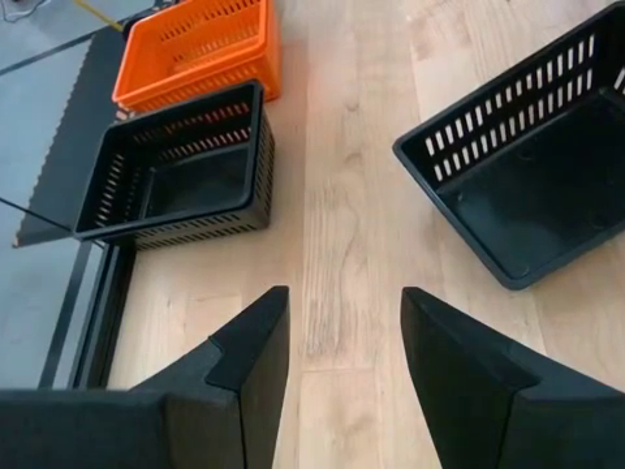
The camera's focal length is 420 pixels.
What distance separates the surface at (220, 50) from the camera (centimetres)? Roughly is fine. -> Approximately 46 centimetres.
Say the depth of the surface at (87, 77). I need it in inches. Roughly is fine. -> Depth: 92 inches.
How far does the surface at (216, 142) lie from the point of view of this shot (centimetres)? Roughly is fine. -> Roughly 37 centimetres from the viewpoint.
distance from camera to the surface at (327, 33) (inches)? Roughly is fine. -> Approximately 16 inches.
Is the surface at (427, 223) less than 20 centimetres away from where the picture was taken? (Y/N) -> N
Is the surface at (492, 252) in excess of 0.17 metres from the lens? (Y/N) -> Y
